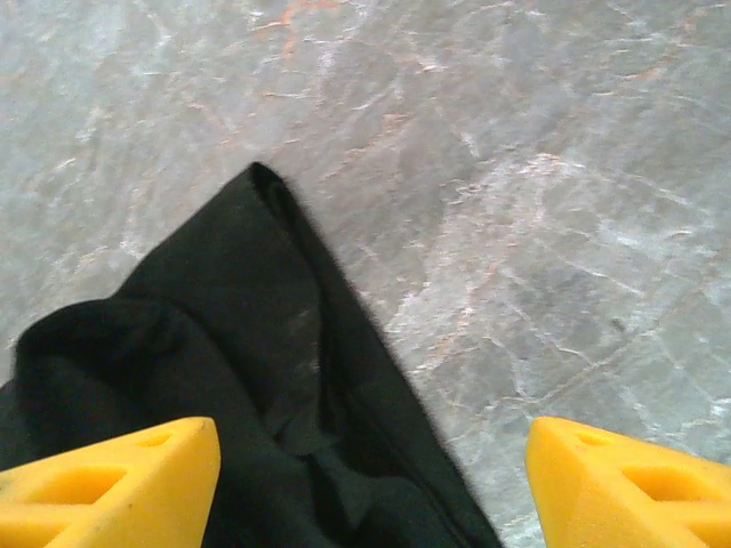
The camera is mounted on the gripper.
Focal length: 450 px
Q1. Say the depth of the point at (522, 338).
A: 17.2 cm
B: 26.4 cm
A1. A

Q2. Depth of the point at (104, 45) from the viewer?
A: 27.1 cm
B: 6.1 cm
C: 12.8 cm
A2. A

Q3. How far is the point at (97, 99) to the point at (340, 249)?
A: 19.3 cm
B: 47.8 cm
C: 30.3 cm
D: 12.2 cm
A3. A

